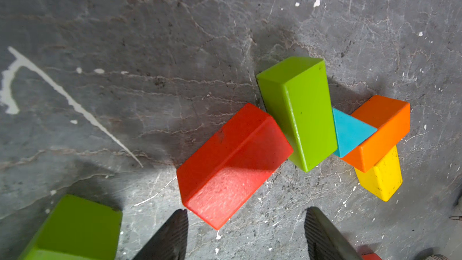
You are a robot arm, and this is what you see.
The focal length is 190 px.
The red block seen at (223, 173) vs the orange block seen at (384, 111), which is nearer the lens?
the red block
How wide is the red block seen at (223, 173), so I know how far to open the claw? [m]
0.038 metres
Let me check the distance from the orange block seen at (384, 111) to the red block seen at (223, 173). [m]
0.142 metres
